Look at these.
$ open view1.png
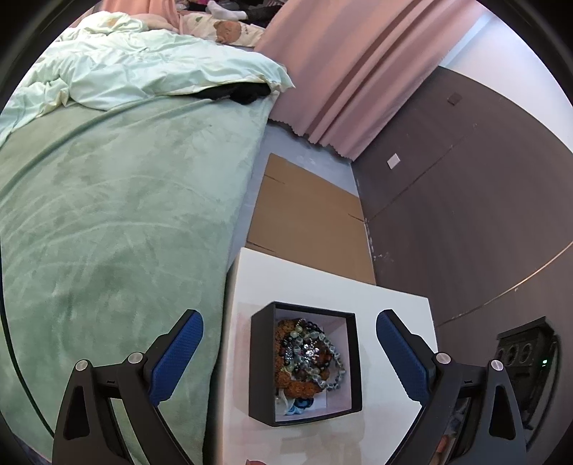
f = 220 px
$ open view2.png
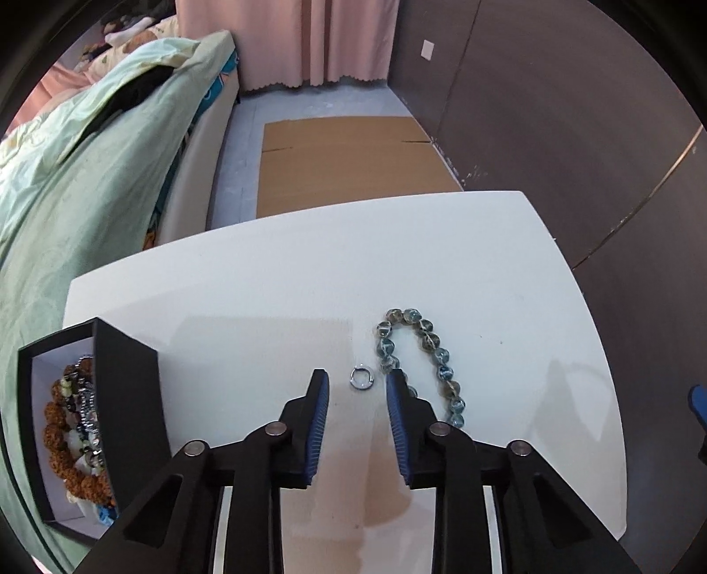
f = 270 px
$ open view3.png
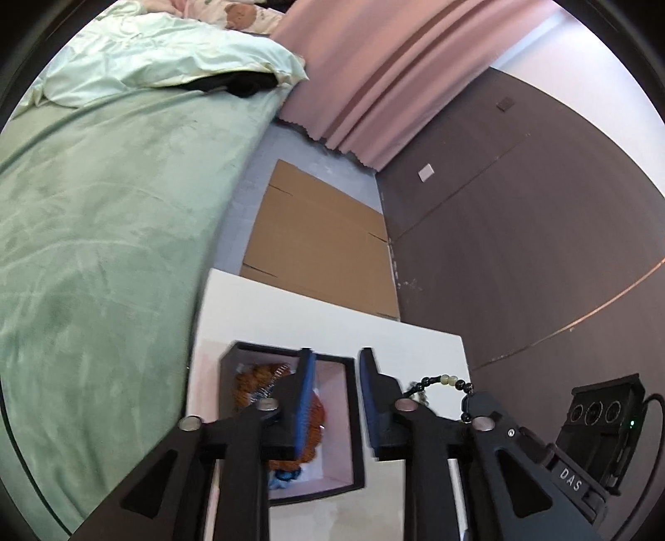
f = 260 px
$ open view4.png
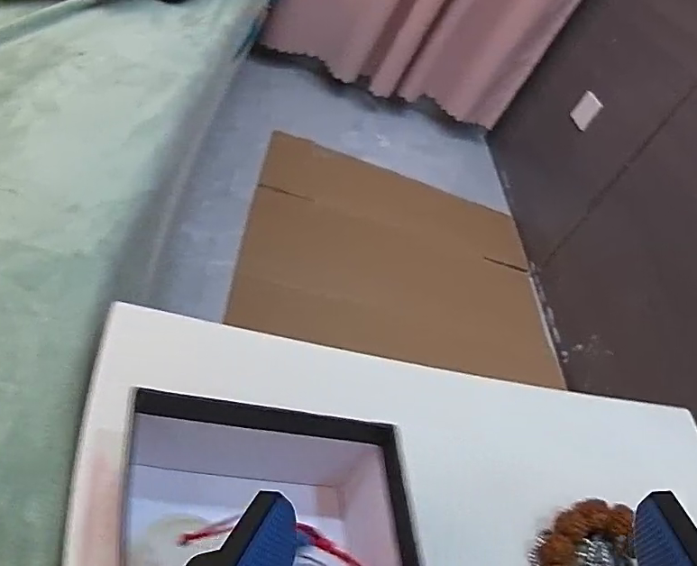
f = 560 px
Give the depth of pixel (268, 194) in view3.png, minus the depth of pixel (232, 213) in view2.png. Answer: 259 millimeters
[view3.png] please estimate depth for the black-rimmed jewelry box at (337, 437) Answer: 198 millimeters
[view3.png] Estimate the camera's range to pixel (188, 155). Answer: 282 millimeters
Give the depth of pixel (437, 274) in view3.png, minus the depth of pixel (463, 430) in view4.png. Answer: 684 millimeters
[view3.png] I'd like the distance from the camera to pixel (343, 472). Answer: 179 millimeters
